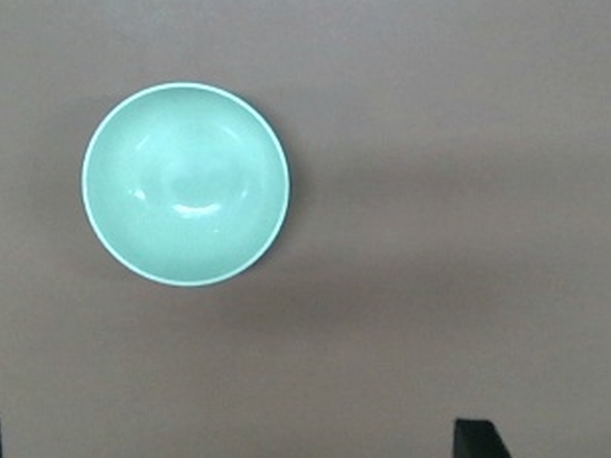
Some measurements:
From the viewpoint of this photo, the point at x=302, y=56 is 52.8 cm away.
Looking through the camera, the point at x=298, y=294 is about 57.1 cm away.
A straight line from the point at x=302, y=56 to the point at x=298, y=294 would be 17.3 cm long.
